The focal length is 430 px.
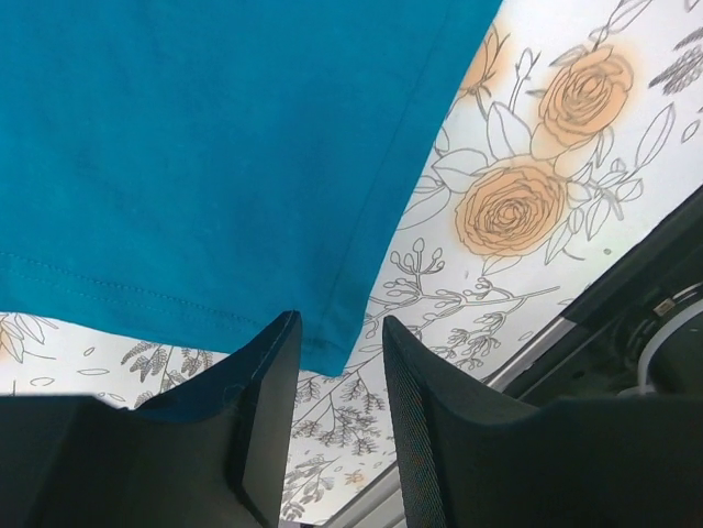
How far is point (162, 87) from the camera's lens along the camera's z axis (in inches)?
4.63

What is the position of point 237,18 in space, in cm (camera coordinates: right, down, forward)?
(-2.7, -6.4, 10.9)

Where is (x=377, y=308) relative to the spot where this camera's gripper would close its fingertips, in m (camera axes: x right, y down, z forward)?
(0.015, -0.002, 0.026)

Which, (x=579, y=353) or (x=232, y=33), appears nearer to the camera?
(x=232, y=33)

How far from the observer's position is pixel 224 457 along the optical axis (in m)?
0.056

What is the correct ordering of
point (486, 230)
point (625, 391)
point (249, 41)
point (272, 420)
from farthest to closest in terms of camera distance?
point (625, 391)
point (486, 230)
point (249, 41)
point (272, 420)

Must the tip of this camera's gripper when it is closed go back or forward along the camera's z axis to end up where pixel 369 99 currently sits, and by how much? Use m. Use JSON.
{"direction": "back", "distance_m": 0.026}

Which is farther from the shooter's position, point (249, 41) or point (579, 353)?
point (579, 353)

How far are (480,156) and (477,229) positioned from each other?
2.8cm

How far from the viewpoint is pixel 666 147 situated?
0.458 ft

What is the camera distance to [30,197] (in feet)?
0.440

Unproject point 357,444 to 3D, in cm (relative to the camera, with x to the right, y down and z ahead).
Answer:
(0.8, 9.9, 24.0)

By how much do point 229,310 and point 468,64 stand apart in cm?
11.9

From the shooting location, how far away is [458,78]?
120 mm

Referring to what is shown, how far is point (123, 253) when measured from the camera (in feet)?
0.489

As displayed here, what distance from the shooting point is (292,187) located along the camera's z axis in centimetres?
13.9

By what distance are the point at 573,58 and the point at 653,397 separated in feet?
0.390

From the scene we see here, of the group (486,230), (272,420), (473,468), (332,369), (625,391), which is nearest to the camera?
(473,468)

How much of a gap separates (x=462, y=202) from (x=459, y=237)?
0.046ft

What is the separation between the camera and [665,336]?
166 mm

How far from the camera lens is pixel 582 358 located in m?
0.203

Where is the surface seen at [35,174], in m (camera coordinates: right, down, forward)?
(-0.094, -0.028, 0.130)

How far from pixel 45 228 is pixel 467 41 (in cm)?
14.3

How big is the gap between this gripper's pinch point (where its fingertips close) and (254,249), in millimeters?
39

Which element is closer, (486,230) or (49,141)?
(49,141)

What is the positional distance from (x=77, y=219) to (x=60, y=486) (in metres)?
0.133

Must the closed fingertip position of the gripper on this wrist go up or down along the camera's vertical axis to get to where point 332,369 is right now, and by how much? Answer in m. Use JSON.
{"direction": "down", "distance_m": 0.027}
